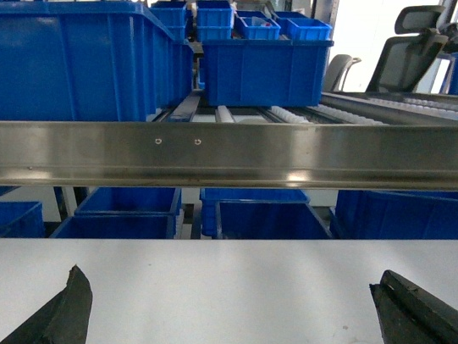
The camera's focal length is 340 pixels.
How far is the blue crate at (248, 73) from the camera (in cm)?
92.7
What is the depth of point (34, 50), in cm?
45.2
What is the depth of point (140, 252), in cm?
53.1
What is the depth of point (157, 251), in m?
0.54
